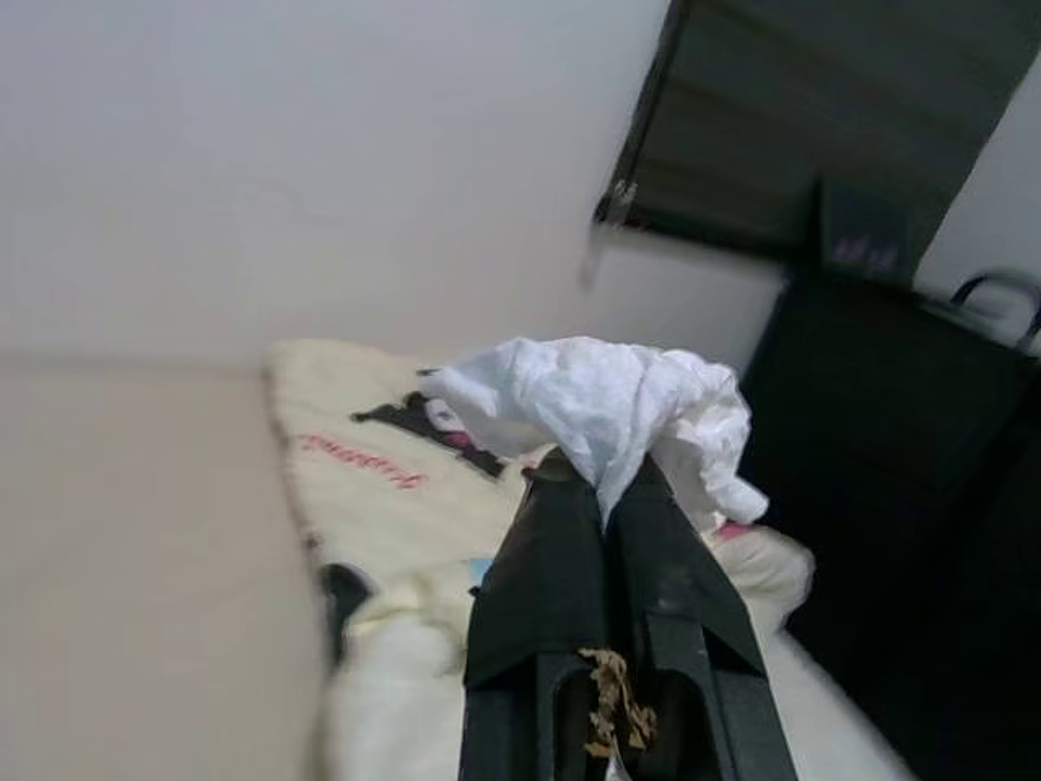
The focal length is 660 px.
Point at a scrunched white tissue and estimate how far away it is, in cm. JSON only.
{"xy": [604, 401], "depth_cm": 9.4}
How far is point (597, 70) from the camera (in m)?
0.971
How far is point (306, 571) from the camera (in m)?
0.637
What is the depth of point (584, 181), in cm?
105.1
